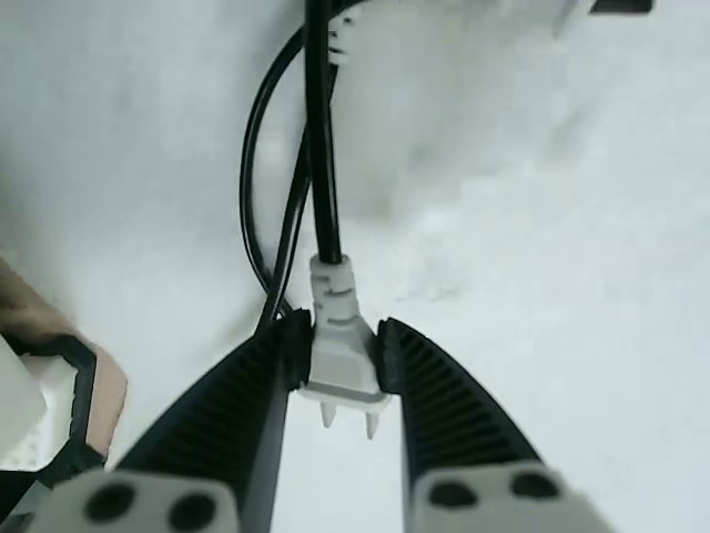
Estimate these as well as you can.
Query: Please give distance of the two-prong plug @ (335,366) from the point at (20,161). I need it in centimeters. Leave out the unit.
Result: 11.8
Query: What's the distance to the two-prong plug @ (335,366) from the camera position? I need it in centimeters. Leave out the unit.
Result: 12.5
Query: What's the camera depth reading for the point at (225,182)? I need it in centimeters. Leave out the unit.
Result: 15.0
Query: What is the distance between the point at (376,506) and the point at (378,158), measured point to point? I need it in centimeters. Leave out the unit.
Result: 15.5
